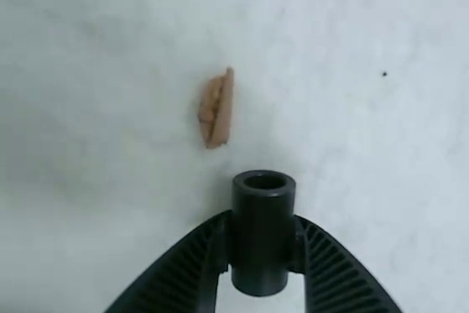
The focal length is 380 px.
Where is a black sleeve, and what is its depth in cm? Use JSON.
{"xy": [263, 195], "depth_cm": 10.5}
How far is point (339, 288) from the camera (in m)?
0.094
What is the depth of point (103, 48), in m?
0.104
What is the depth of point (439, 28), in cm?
10.6
